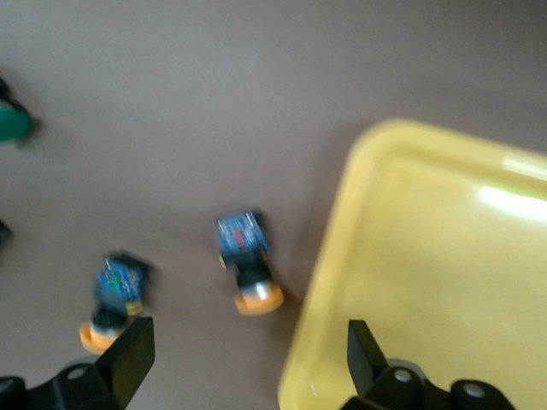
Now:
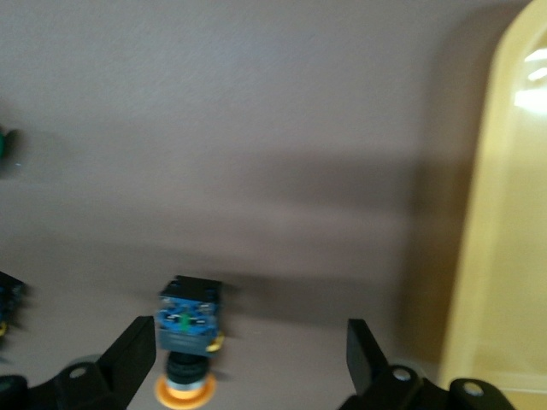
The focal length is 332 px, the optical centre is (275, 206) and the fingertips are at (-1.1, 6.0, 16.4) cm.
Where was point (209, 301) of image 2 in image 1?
[137, 272]
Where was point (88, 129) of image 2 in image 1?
[89, 129]
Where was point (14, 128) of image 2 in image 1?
[38, 116]
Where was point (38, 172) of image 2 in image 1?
[46, 151]
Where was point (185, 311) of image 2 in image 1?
[117, 275]
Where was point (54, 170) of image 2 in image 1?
[57, 152]
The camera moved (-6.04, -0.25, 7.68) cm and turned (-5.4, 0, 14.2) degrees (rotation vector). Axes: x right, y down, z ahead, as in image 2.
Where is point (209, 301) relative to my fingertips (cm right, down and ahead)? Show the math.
In image 1: (137, 272)
Lens distortion: small
Corrected for the turn = (137, 272) rotated by (5.4, 0, -14.2) degrees = (156, 271)
Parallax in x = 156 − 209 = -53 px
Pixels from centre = 156 − 275 = -119 px
Depth = (focal length × move right − pixels from centre × move ahead) ÷ parallax = (332 × (-6.04) − (-119) × 7.68) ÷ (-53) = (-2005.28 − (-913.92)) ÷ (-53) = -1091.36 ÷ (-53) = 20.6 cm
Right of the camera = (x − centre x) × depth ÷ focal length = (209 − 275) × 20.6 ÷ 332 = -4.1 cm
Down from the camera = (y − centre y) × depth ÷ focal length = (301 − 206) × 20.6 ÷ 332 = 5.9 cm
From the fingertips = (right, down, depth) − fingertips = (-4.1, 5.9, 20.6) − (-1.1, 6.0, 16.4) = (-3.0, -0.1, 4.2) cm
Between the fingers? no
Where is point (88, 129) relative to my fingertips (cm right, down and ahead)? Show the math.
In image 1: (89, 129)
Lens distortion: small, but the parallax is too slight for a reliable depth
Depth by eye ≈ 20.0 cm
Right of the camera = (x − centre x) × depth ÷ focal length = (88 − 275) × 20.0 ÷ 332 = -11.3 cm
Down from the camera = (y − centre y) × depth ÷ focal length = (129 − 206) × 20.0 ÷ 332 = -4.6 cm
From the fingertips = (right, down, depth) − fingertips = (-11.3, -4.6, 20.0) − (-1.1, 6.0, 16.4) = (-10.2, -10.6, 3.6) cm
Between the fingers? no
